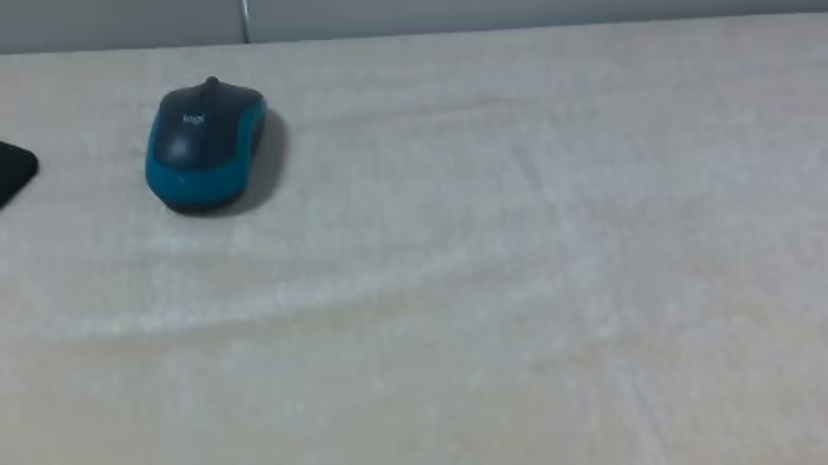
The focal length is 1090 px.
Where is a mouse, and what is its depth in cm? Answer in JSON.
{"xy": [202, 142], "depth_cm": 54.6}
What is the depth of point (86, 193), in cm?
58.4
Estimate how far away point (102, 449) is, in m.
0.47
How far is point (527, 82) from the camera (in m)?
0.62
